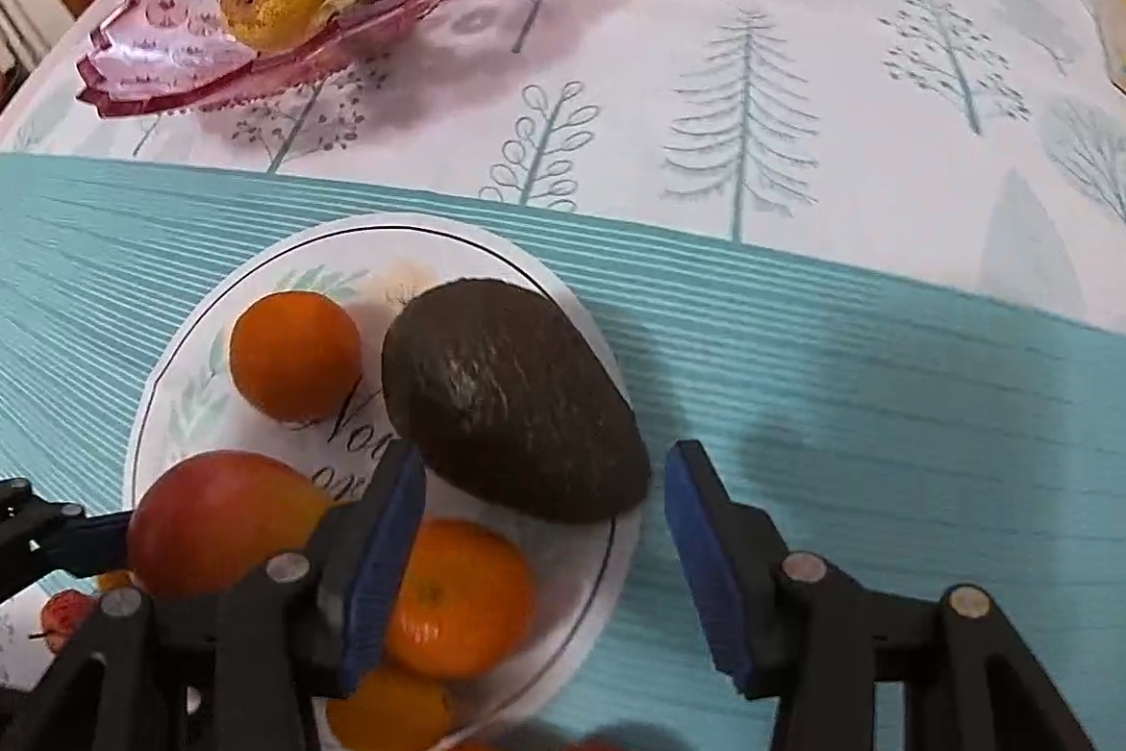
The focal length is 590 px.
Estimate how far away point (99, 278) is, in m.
0.247
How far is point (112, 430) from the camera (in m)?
0.204
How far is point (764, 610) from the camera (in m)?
0.068
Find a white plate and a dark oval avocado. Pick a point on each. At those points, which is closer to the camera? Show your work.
White plate: at (367, 265), depth ≈ 22.1 cm
Dark oval avocado: at (495, 387), depth ≈ 14.4 cm
Compare the depths: 14.4 < 22.1
Answer: dark oval avocado
